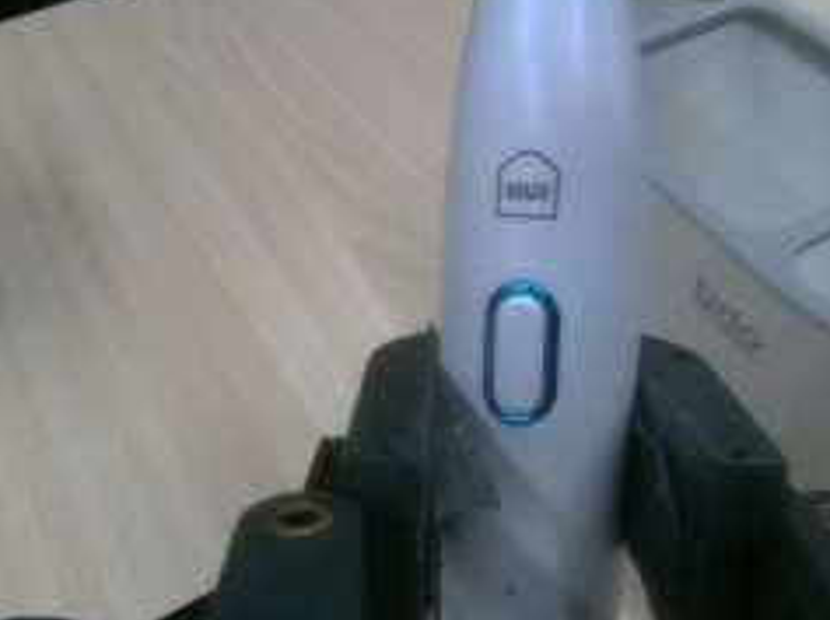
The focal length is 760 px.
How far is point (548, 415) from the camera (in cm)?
8.5
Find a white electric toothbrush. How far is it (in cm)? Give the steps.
Pixel: (537, 320)
Endpoints: (439, 341), (638, 345)
Span in pixels = sqrt((638 - 439)^2 + (345 - 341)^2) = 199 px
Actual span ≈ 2.3 cm
Distance = focal length * actual span / span in pixels = 760 * 2.3 / 199 = 8.8 cm
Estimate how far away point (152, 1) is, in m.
0.447
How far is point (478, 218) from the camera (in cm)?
8.5
